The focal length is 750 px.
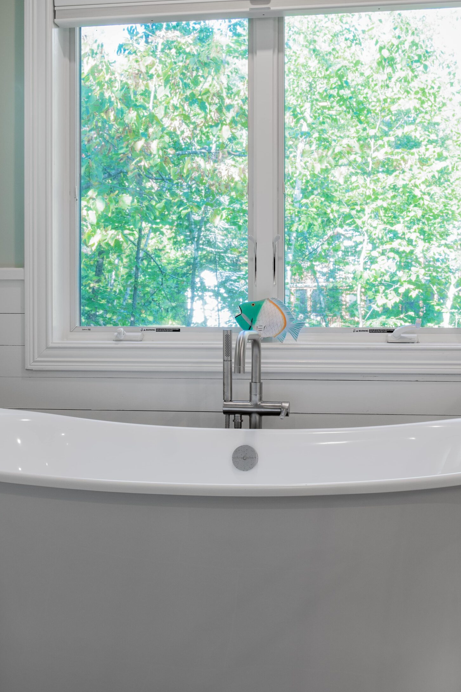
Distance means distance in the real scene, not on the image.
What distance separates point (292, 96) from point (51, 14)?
0.90 metres

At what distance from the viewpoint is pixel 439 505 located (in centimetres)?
160

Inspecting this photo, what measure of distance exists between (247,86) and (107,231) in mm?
727

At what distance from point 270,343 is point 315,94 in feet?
2.93

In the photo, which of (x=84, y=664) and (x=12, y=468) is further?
(x=12, y=468)

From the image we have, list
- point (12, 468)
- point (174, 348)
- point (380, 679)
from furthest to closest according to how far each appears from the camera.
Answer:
point (174, 348), point (12, 468), point (380, 679)

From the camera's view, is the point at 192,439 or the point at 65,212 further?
the point at 65,212

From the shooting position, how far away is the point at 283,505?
1.59 m

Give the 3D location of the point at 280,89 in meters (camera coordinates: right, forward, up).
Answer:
(0.18, 2.64, 0.91)

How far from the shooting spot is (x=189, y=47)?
2679 mm

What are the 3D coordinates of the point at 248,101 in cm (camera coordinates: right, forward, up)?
(6, 266, 87)

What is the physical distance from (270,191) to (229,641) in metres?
1.54

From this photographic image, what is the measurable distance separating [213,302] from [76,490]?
4.01 feet

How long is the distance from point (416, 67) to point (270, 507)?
1.74 meters

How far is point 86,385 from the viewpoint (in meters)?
2.67

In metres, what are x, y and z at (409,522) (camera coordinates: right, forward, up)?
(0.38, 1.60, -0.37)

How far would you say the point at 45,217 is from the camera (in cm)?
266

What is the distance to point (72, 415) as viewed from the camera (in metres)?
2.69

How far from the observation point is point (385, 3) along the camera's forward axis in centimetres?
246

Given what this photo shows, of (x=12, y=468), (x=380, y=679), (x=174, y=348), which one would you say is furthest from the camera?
(x=174, y=348)

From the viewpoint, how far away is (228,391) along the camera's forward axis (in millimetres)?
2443

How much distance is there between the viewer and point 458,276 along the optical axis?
2.61 meters
